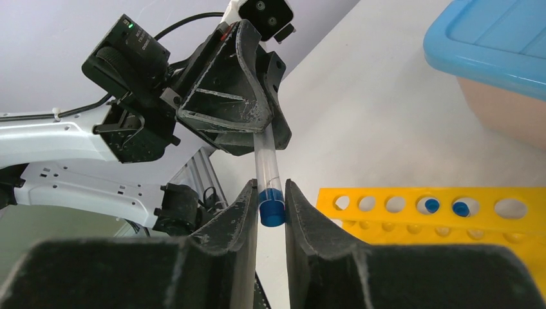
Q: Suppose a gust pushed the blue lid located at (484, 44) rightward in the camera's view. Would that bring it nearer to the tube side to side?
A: No.
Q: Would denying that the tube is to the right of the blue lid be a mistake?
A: No.
